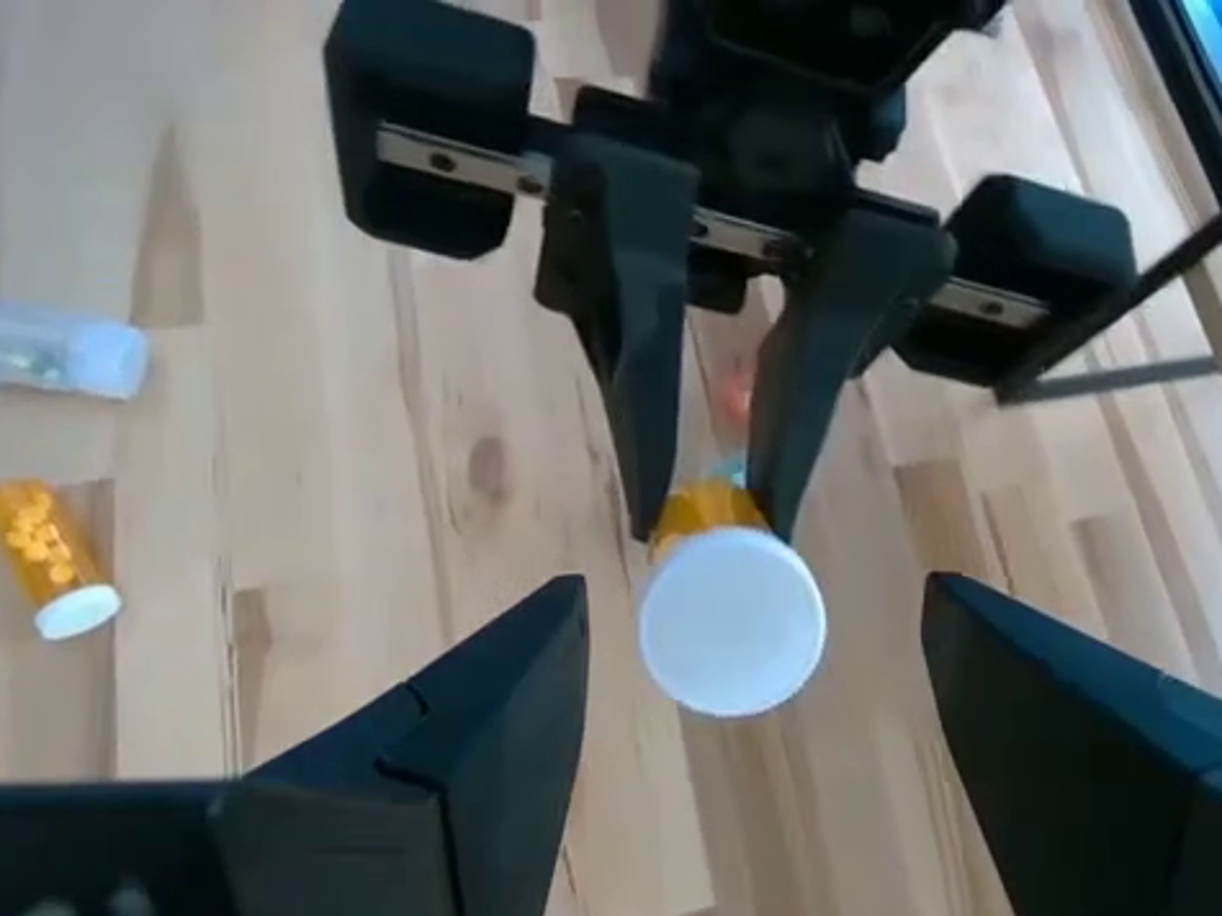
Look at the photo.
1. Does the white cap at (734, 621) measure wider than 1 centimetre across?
yes
